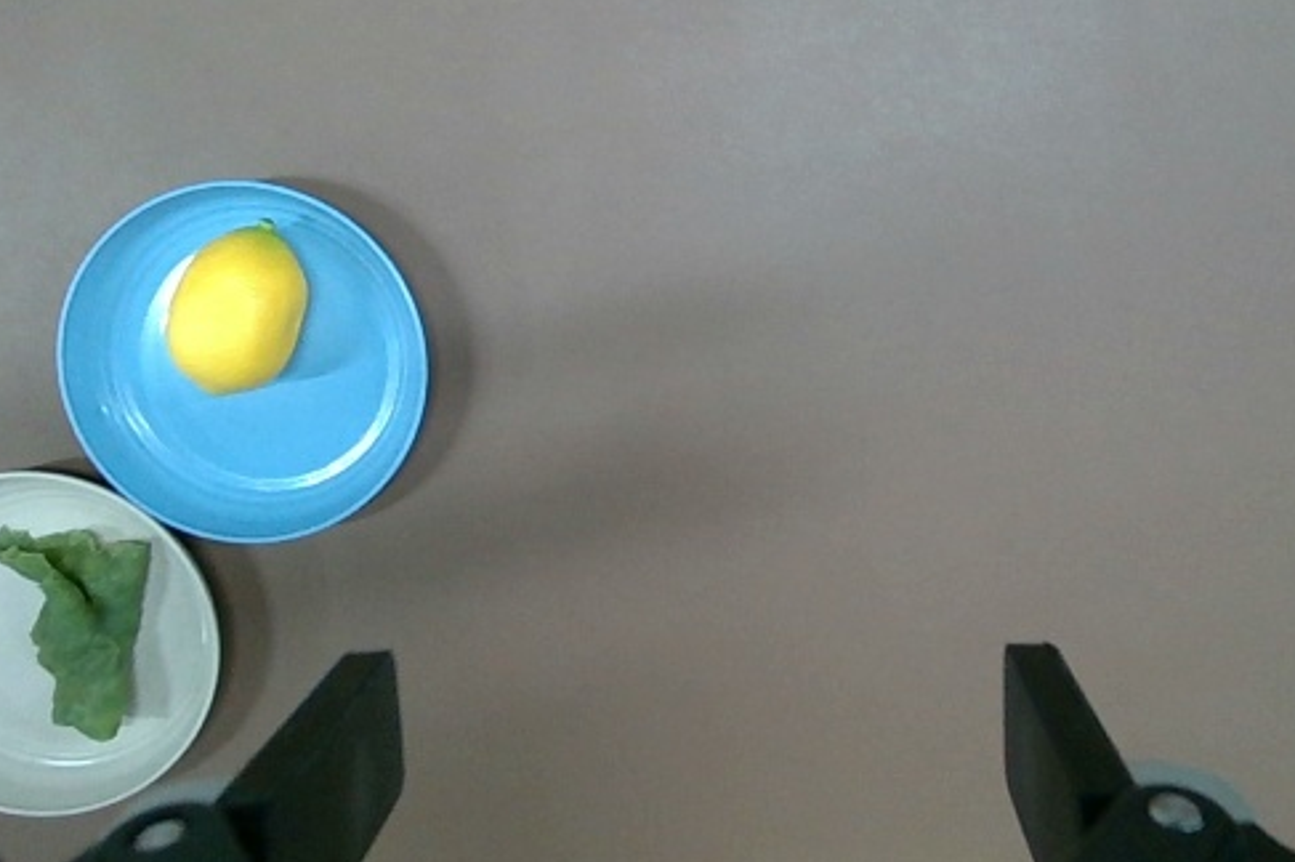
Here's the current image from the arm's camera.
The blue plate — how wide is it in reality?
19.2 cm
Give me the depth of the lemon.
50.4 cm
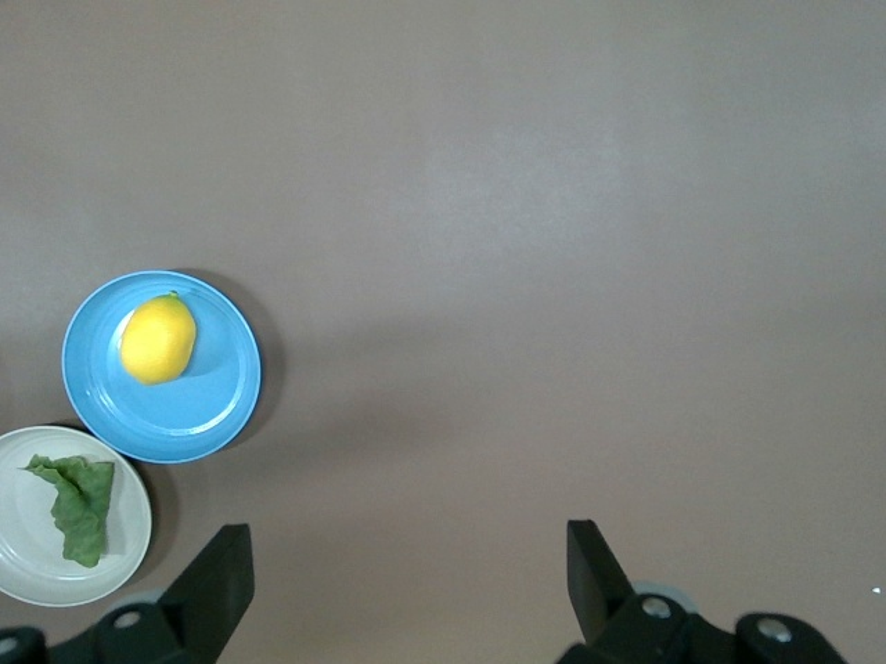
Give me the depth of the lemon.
48.8 cm
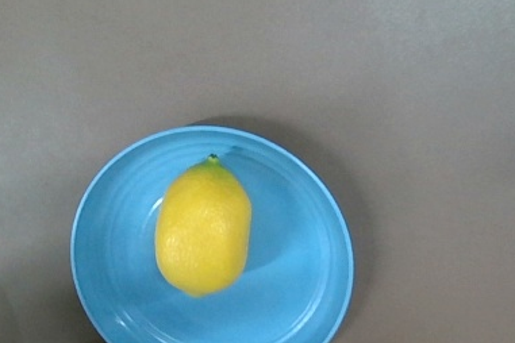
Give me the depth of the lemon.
31.3 cm
